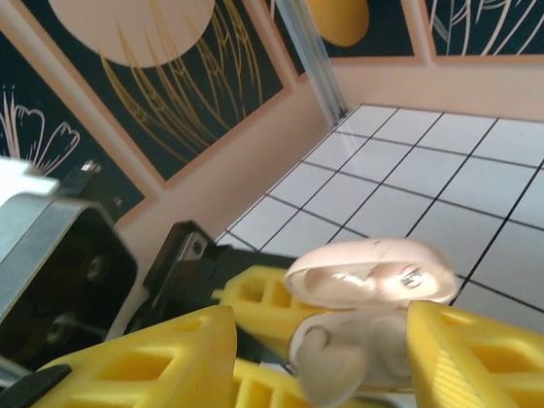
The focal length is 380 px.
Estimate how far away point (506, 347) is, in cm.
6.9
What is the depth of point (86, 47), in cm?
55.9
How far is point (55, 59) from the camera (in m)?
0.538
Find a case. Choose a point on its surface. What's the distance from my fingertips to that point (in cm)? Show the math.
Where the fingertips would meet: at (319, 323), depth ≈ 9.3 cm
Case: at (374, 280), depth ≈ 11.8 cm
Ahead = object depth - fingertip depth = 11.8 - 9.3 = 2.5 cm
Right of the fingertips ≈ 1.8 cm
Down from the fingertips ≈ -0.4 cm
Total distance = sqrt(ahead^2 + right^2 + down^2) = sqrt(2.5^2 + 1.8^2 + (-0.4)^2) = 3.1 cm
